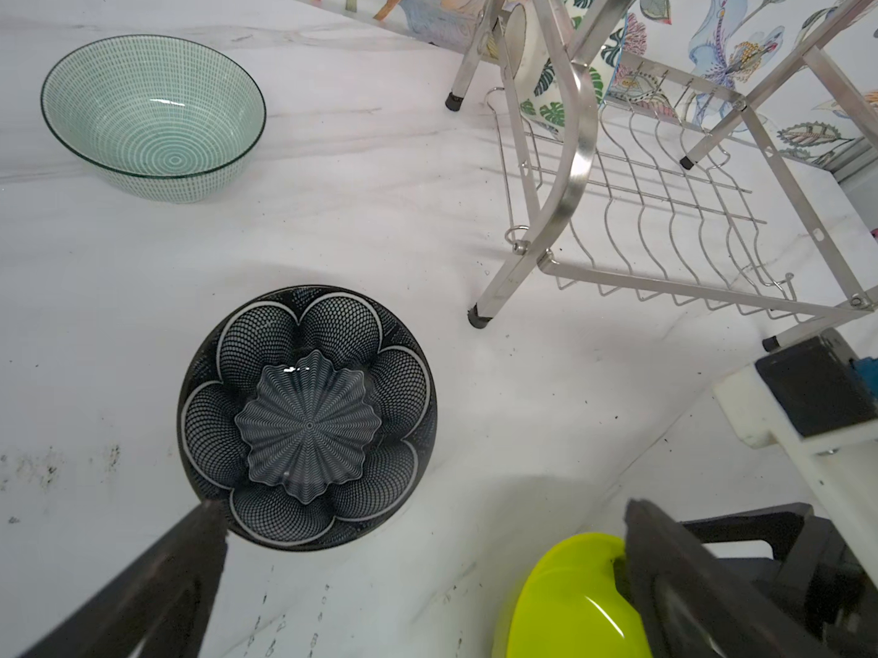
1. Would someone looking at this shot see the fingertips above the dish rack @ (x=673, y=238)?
no
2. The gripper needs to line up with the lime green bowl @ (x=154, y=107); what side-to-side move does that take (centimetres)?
left by 17.9 centimetres
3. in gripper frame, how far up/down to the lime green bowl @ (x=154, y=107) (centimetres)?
up by 6.6 centimetres
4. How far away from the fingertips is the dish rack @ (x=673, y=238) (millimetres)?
445 millimetres
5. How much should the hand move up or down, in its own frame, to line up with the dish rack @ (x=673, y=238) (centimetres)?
down by 6.2 centimetres
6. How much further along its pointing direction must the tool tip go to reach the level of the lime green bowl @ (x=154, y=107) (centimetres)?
24.4 centimetres
